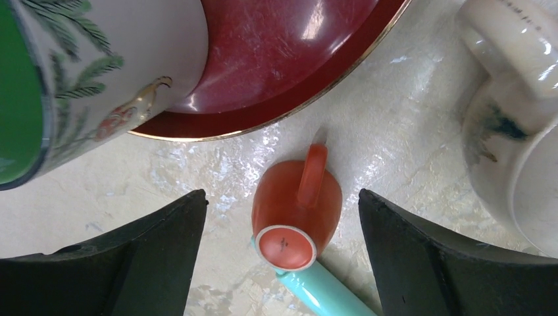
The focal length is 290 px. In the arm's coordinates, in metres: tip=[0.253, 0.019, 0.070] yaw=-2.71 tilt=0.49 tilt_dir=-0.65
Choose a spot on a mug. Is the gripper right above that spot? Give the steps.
Mug: at (297, 197)
Where the gripper would land: (293, 185)
Offset right in the image ≈ 0.004 m
Offset up in the image ≈ -0.004 m
Image right, in the arm's axes = (cos(yaw), sin(yaw)) = (cos(-2.71), sin(-2.71)) = (-0.908, -0.418)
Image up, in the arm's axes = (-sin(yaw), cos(yaw)) = (0.418, -0.908)
Move = offset right × image right + offset up × image up = 0.004 × (-0.908, -0.418) + (-0.004) × (0.418, -0.908) = (-0.005, 0.002) m
Goal = tip + move = (0.253, 0.019) + (-0.005, 0.002) = (0.248, 0.021) m
Distance to move = √((-0.005)² + 0.002²) = 0.005 m
Lined up (within 0.02 m)? 0.005 < 0.02, so yes
